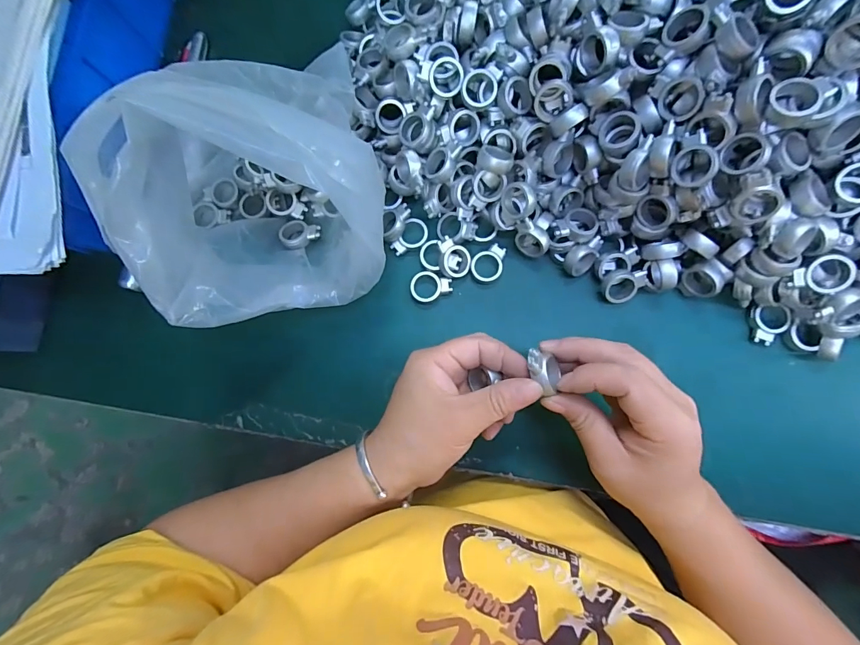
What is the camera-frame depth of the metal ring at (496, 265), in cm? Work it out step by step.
Opposite edges: (492, 245), (492, 282)
Real size across the line of sight ≈ 3.0 cm
Size in the image = 282 - 245 = 37 px
Focal length ≈ 400 px
Distance = focal length * real size / size in the image = 400 * 3.0 / 37 = 32.4 cm
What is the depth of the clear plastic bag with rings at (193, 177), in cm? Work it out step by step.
Opposite edges: (73, 177), (383, 177)
Real size across the line of sight ≈ 20.2 cm
Size in the image = 383 - 73 = 310 px
Distance = focal length * real size / size in the image = 400 * 20.2 / 310 = 26.1 cm
